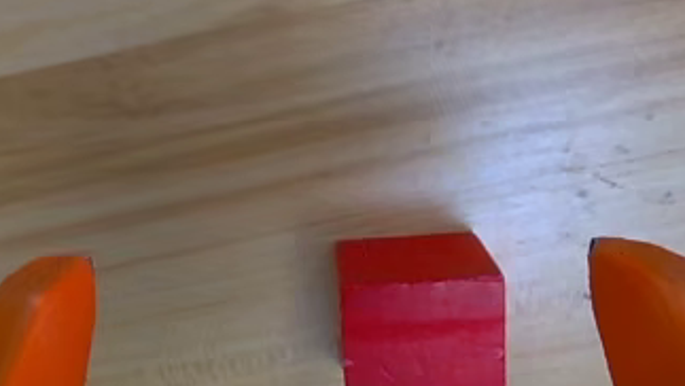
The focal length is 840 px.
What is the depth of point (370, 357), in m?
0.205
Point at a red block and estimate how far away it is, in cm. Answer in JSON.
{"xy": [425, 297], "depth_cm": 20.1}
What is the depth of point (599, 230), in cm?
23.8
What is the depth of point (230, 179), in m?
0.236
